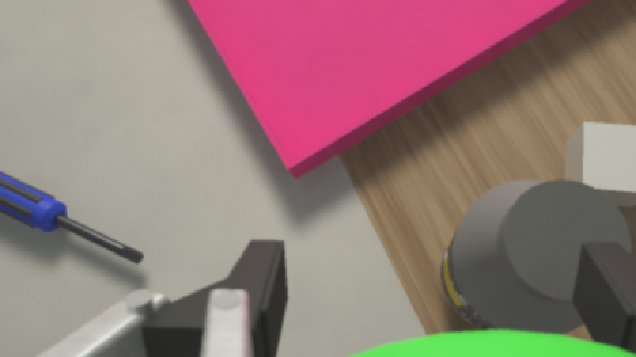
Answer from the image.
- Which is in closer range of the fingertips, the cube or the screwdriver?
- the cube
- In this wrist-cam shot, is the bottle on the left or the right side of the fingers?
- right
- how far do I still have to push forward to be even with the bottle
- 2.1 cm
- What's the fingertip-to-target distance if the target is the spot at (423, 310)?
- 15.3 cm
- how far do the fingers have to go forward to get to the spot at (402, 109)
- 16.9 cm
